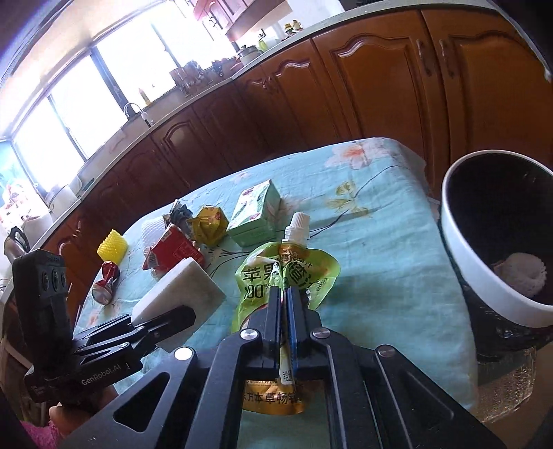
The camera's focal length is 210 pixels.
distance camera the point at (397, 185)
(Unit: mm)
203
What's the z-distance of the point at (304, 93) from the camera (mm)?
844
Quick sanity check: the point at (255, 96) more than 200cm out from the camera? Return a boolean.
False
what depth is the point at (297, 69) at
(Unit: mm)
738
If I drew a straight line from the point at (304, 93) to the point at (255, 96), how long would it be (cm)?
49.5
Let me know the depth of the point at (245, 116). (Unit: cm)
139.1
